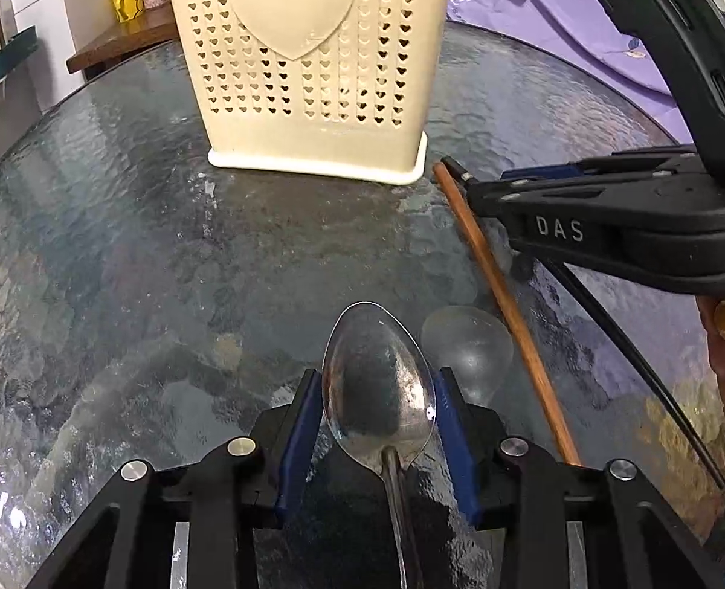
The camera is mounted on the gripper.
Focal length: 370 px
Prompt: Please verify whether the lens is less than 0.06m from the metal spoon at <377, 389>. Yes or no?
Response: no

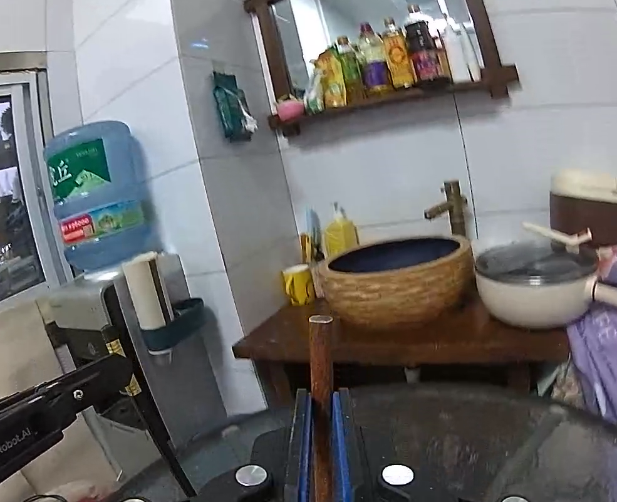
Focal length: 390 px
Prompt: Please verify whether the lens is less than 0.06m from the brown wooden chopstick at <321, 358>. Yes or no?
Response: no

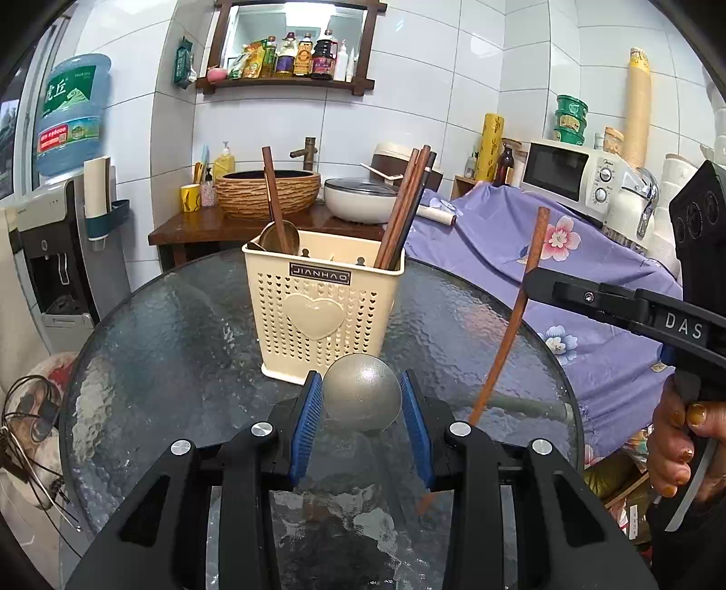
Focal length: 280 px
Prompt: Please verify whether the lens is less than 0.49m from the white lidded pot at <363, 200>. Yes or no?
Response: no

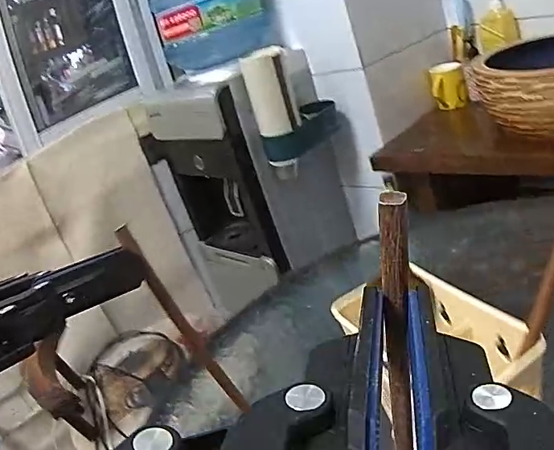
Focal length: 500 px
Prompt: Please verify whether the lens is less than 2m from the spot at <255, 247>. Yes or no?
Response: yes

